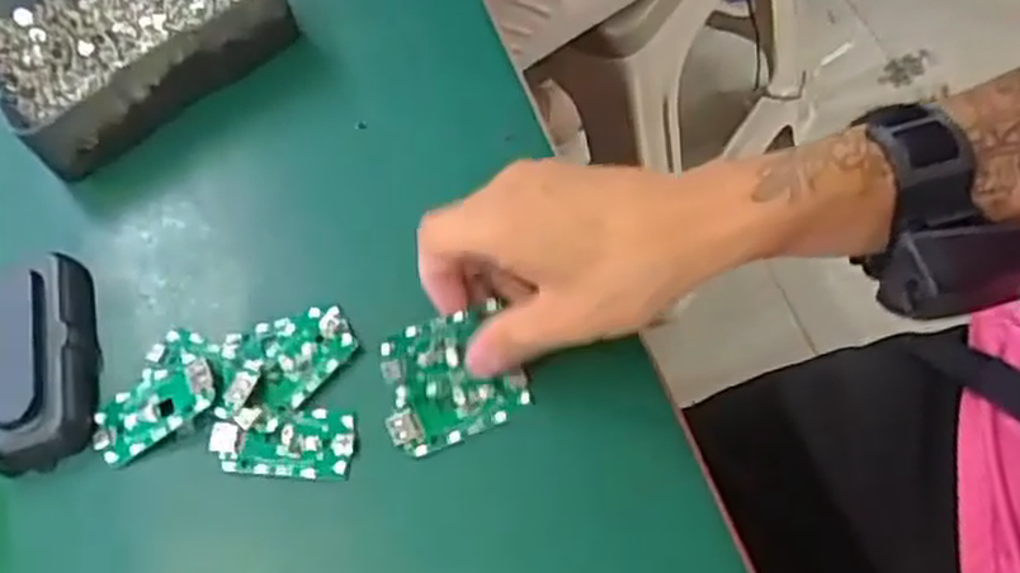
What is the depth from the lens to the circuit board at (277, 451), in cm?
41.6
